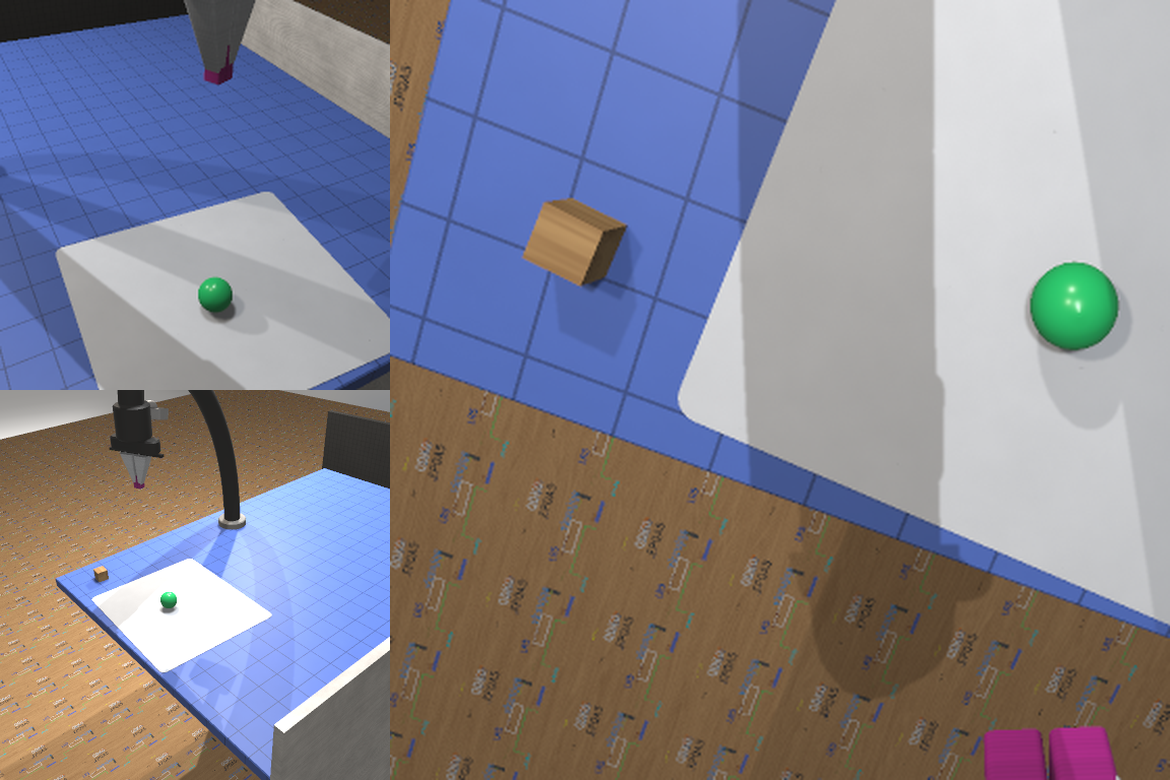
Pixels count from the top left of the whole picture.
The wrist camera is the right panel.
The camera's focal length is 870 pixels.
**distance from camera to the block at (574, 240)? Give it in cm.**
44.0 centimetres, roughly.

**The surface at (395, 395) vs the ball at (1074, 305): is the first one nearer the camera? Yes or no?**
no

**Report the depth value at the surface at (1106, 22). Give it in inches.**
Approximately 15.1 inches.

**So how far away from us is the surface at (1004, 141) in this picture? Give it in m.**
Maybe 0.409 metres.

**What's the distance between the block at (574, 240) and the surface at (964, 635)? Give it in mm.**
That's roughly 1086 millimetres.

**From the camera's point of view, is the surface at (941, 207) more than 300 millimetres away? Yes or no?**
yes

